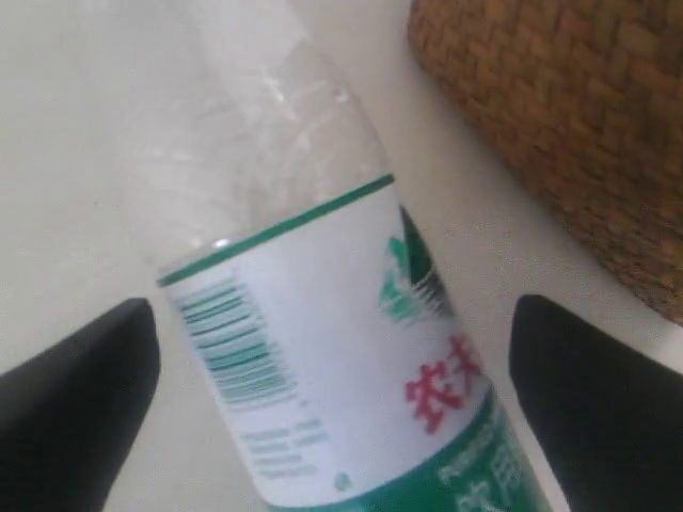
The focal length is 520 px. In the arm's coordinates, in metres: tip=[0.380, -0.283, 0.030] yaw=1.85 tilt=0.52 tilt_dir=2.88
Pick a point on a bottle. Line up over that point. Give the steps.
Bottle: pixel (320, 352)
Going straight down, the gripper lands at: (346, 372)
Error right in the image: about -0.013 m
Error up in the image: about 0.008 m
Image right, in the arm's axes = (cos(yaw), sin(yaw)) = (cos(1.85), sin(1.85)) = (-0.276, 0.961)
Image up, in the arm's axes = (-sin(yaw), cos(yaw)) = (-0.961, -0.276)
Move = error right * image right + error up * image up = -0.013 * (-0.276, 0.961) + 0.008 * (-0.961, -0.276) = (-0.004, -0.015) m
Goal = tip + move = (0.380, -0.283) + (-0.004, -0.015) = (0.376, -0.298) m
Length of the move = sqrt((-0.004)^2 + (-0.015)^2) = 0.016 m
Lined up to begin with (within 0.02 m)? 0.016 < 0.02, so yes
